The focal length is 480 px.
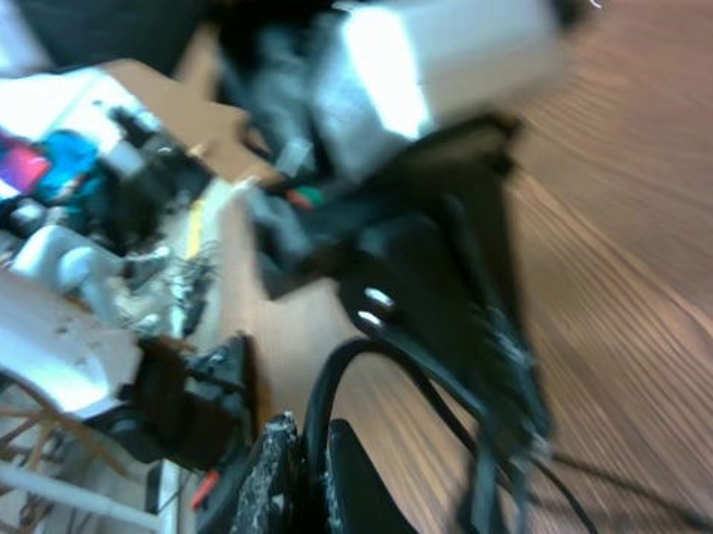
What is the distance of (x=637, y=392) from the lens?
12.09 inches

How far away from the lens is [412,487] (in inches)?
14.14

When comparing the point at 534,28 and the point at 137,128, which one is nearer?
the point at 534,28

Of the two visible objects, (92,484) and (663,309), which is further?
(92,484)

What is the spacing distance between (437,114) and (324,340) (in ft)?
1.422

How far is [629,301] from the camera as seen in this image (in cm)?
34.3

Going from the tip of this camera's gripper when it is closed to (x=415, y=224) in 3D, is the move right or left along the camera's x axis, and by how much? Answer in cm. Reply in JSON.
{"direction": "right", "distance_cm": 2.4}

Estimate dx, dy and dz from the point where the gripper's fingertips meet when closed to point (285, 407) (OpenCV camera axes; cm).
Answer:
(-6.6, 10.9, 39.6)

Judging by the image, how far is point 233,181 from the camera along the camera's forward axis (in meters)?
0.902

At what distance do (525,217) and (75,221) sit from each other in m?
3.326

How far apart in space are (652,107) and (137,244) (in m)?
3.464

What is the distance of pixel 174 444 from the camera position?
0.411 meters

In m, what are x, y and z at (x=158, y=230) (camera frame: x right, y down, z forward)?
(-1.487, -0.273, 3.509)

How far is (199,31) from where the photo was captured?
0.563ft

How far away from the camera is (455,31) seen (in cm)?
9.0

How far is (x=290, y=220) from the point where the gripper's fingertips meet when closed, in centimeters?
6.7

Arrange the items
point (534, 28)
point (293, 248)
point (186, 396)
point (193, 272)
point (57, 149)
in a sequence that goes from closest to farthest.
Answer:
point (534, 28) < point (293, 248) < point (186, 396) < point (193, 272) < point (57, 149)

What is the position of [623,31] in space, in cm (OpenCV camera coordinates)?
(27.1, -24.0, 50.6)

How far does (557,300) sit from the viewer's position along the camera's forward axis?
0.376 metres

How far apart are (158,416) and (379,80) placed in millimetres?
369

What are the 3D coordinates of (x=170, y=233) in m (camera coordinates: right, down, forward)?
(-1.314, -0.235, 3.305)

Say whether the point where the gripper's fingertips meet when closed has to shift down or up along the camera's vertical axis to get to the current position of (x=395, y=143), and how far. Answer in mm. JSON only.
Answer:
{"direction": "up", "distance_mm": 63}

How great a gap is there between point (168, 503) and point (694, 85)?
6.239 ft

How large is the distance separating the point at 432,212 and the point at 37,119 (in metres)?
3.775

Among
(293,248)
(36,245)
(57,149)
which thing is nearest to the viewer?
(293,248)

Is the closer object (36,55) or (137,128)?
(36,55)

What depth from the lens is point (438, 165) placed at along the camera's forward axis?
0.146m
